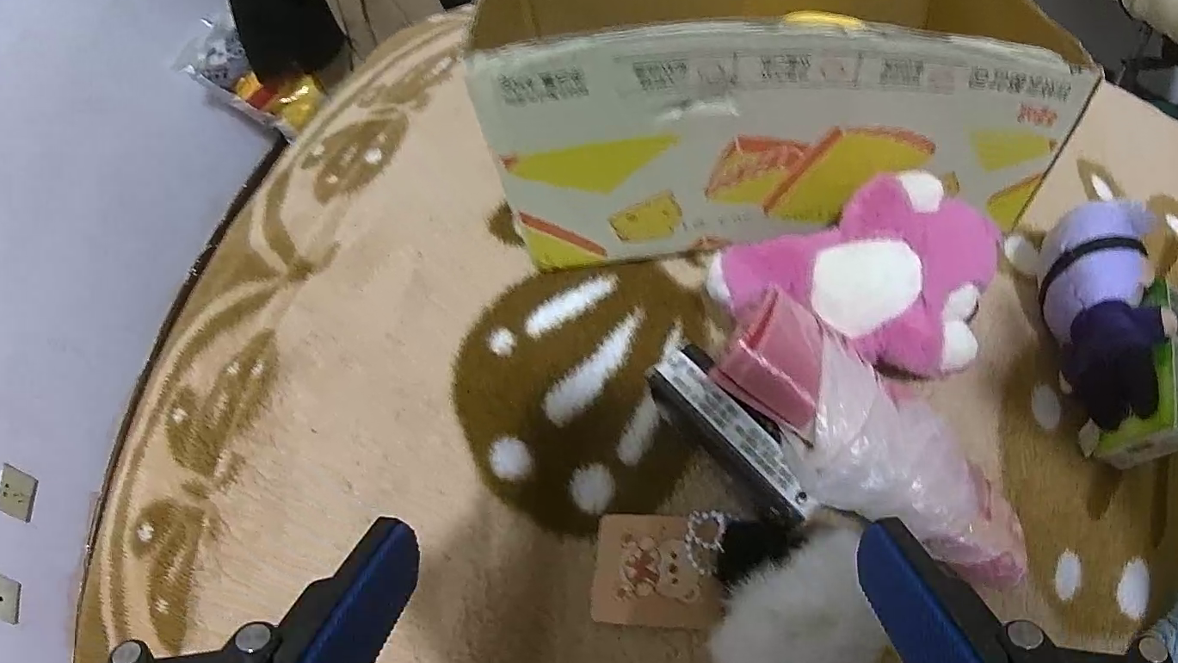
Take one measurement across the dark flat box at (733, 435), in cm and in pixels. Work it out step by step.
True span: about 6.2 cm
Edges: (663, 359), (807, 516)
Span in the image = sqrt((807 - 663)^2 + (516 - 359)^2) = 213 px
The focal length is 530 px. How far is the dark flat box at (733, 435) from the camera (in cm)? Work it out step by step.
Distance from the camera = focal length * true span / span in the image = 530 * 6.2 / 213 = 15.4 cm
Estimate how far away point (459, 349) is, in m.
0.221
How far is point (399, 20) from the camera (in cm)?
80.5
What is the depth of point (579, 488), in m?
0.193
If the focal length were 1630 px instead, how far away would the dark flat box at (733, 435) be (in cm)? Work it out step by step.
Distance from the camera = focal length * true span / span in the image = 1630 * 6.2 / 213 = 47.4 cm
